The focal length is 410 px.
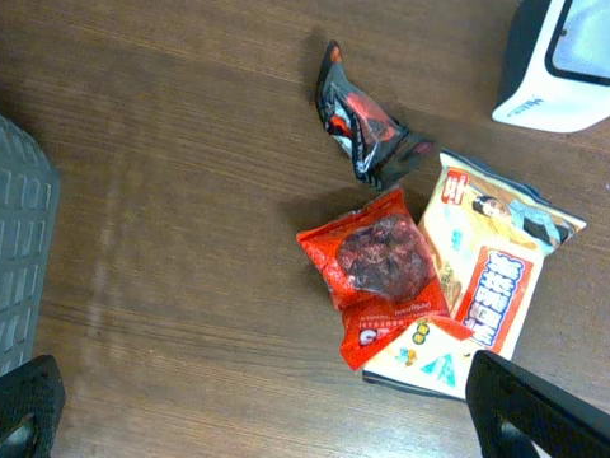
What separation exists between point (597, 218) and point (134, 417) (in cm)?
49.0

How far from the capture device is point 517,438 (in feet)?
0.284

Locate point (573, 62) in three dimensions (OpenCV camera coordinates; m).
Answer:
(0.218, -0.135, 0.354)

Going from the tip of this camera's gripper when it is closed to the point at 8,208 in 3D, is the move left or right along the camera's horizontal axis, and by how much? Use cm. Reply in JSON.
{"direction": "left", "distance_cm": 19.0}

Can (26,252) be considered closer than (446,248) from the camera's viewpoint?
Yes

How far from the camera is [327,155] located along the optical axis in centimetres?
39.8

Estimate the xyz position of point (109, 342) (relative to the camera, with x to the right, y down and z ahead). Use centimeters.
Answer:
(-18.4, 10.7, 37.3)

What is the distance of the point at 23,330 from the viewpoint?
0.317 m

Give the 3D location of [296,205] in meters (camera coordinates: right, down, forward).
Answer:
(-0.009, -0.022, 0.394)

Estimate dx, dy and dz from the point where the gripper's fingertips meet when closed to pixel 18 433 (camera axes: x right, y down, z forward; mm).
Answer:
(-47, 7, -19)

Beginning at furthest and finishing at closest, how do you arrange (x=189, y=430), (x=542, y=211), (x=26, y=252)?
(x=189, y=430) > (x=542, y=211) > (x=26, y=252)

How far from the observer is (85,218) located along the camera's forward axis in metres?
0.370

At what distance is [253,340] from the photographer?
1.277ft

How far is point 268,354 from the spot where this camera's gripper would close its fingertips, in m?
0.309

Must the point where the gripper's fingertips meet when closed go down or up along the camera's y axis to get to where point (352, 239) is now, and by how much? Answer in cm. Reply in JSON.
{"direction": "up", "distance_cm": 2.5}

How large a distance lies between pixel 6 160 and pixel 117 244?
13.8cm

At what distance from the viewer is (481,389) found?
0.094 m

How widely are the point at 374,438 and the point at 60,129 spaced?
0.420 metres

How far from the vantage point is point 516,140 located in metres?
0.420

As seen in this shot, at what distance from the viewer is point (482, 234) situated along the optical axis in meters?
0.360

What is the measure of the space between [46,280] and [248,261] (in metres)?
0.191

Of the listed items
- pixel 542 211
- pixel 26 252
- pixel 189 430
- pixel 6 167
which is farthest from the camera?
pixel 189 430

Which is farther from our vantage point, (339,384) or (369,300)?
(339,384)

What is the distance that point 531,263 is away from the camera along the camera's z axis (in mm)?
357

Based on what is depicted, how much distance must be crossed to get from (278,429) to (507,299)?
237 millimetres

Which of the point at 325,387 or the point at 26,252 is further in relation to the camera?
the point at 325,387

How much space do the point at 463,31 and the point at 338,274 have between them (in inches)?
10.57
